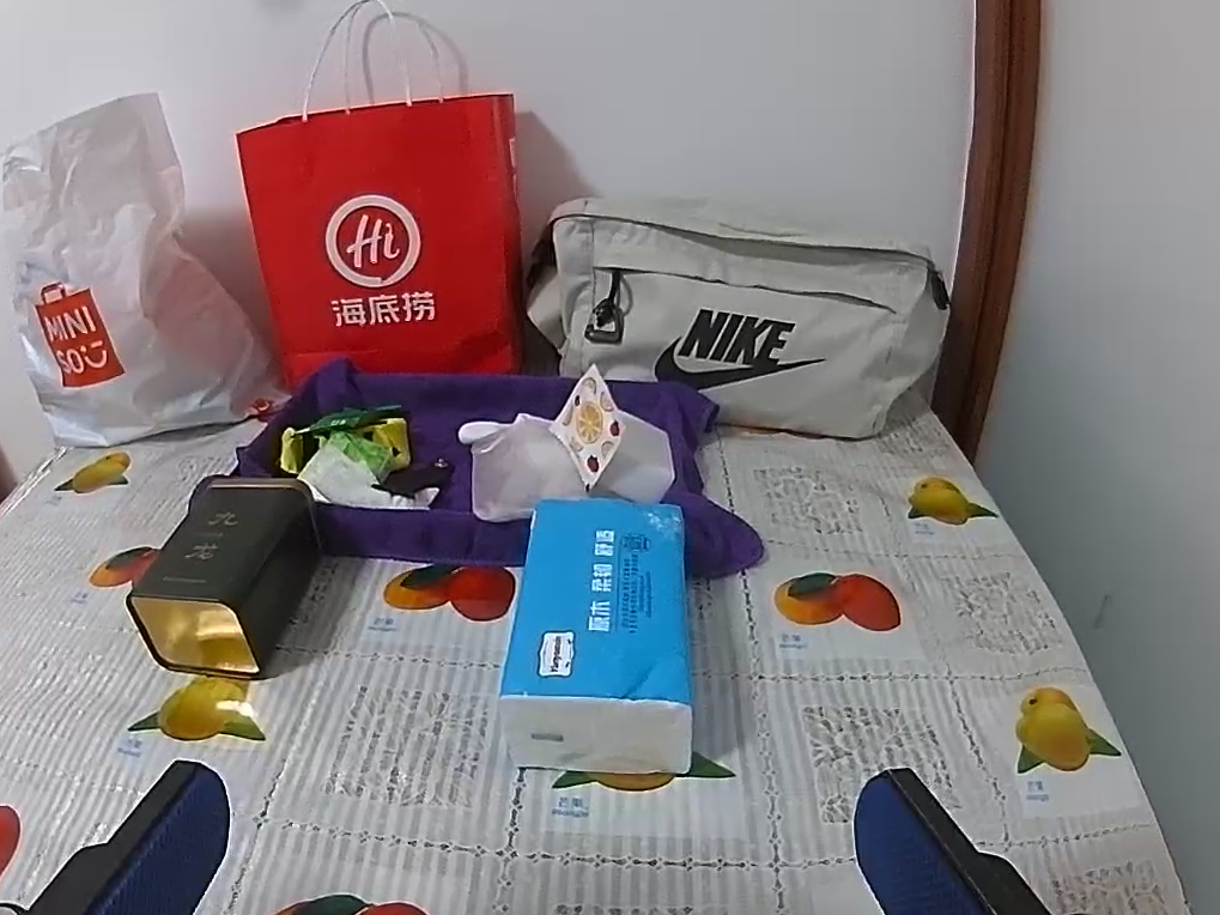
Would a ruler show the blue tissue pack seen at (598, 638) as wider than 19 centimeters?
no
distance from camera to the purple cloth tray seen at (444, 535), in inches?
It's 18.5 inches away.
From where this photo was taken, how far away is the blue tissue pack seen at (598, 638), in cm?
Its depth is about 34.3 centimeters.
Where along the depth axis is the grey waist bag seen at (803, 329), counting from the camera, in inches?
Approximately 22.2 inches.
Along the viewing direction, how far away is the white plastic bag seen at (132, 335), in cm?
Roughly 54.8 centimeters from the viewpoint.
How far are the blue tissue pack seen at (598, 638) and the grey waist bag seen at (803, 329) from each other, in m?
They're about 0.369 meters apart.
